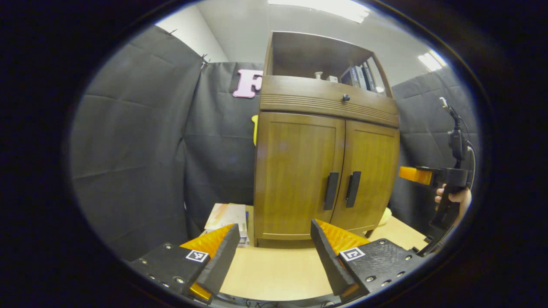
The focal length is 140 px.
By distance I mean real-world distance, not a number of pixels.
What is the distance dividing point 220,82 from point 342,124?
1.012 meters

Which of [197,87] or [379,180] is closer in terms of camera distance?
[379,180]

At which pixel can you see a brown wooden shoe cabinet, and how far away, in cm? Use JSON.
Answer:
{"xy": [325, 141], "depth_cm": 44.4}

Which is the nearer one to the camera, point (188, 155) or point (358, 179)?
point (358, 179)

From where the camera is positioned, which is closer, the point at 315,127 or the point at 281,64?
the point at 315,127

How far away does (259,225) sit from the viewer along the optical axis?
0.476 metres

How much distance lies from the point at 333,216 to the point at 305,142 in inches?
13.94

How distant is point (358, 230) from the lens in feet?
1.510

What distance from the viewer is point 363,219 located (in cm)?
46.0

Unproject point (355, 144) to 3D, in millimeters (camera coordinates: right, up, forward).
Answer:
(296, 41, 440)

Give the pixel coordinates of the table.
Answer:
[278, 270]

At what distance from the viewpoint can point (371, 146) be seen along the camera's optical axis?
437mm

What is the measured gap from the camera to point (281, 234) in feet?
1.561

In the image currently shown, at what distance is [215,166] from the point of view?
0.941 meters

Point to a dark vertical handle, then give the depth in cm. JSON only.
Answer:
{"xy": [331, 190], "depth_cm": 42.0}

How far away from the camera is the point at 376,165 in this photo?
440 mm

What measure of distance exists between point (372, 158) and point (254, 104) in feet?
2.862

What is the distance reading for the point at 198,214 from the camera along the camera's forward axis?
2.948ft

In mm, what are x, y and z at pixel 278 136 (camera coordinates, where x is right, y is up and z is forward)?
(14, 63, 447)

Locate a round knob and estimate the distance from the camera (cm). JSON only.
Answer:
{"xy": [346, 97], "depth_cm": 41.1}

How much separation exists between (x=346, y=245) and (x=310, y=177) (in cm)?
37.8
